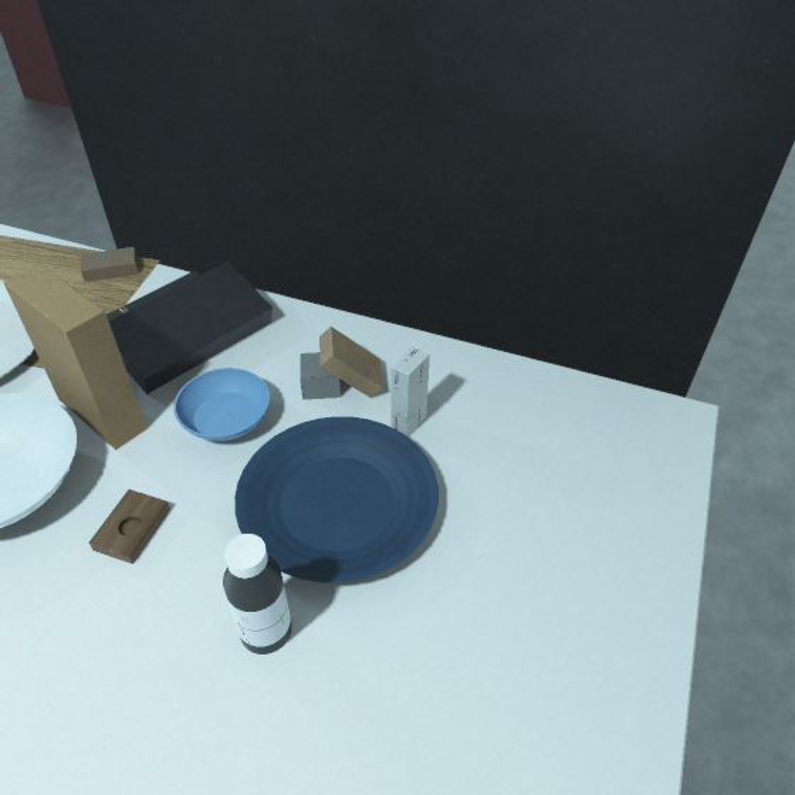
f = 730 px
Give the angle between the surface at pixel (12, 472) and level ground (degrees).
0
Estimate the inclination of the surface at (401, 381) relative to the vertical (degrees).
0
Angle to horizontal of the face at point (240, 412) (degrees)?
0
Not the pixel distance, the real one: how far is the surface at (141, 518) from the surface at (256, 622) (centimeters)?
18.6
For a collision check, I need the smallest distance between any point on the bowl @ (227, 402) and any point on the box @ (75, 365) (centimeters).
3.4
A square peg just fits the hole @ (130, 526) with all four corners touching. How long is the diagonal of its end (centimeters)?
2.2
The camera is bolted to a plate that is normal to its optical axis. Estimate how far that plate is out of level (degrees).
44
